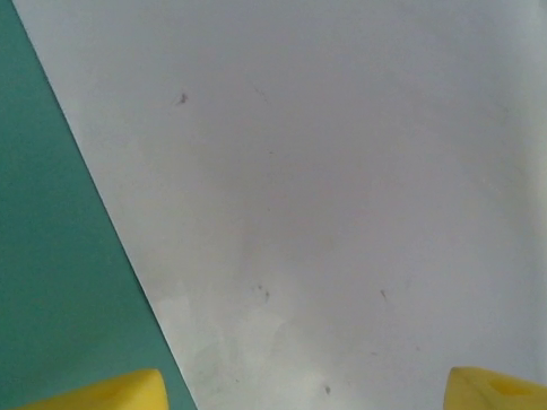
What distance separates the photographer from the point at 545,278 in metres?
0.20

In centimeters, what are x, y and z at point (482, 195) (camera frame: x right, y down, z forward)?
(8.2, -0.4, 17.1)

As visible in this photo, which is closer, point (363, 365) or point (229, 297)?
point (229, 297)

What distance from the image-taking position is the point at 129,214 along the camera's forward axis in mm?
110

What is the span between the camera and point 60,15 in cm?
10.0

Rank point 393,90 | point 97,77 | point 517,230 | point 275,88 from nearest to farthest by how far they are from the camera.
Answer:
point 97,77, point 275,88, point 393,90, point 517,230

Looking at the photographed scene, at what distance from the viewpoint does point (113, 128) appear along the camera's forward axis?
10.7cm

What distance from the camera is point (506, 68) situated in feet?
0.56

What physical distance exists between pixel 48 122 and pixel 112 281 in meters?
0.04

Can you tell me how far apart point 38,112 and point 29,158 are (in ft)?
0.03

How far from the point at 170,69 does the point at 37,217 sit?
1.82 inches

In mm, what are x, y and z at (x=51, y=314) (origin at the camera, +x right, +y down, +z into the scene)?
(-51, 25, 103)

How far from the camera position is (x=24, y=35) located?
0.10 meters

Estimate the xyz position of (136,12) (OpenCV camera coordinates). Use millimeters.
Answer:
(-32, -45, 107)

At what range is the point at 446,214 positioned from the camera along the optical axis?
162mm

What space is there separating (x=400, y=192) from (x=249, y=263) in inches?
2.36

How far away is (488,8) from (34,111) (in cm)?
15.6

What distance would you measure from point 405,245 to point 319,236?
37 millimetres

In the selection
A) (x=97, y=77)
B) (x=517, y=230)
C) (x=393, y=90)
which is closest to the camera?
(x=97, y=77)

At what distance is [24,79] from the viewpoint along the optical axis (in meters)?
0.10

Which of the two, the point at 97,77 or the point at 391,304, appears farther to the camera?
the point at 391,304

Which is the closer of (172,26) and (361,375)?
(172,26)

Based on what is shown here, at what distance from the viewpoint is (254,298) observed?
0.419 ft
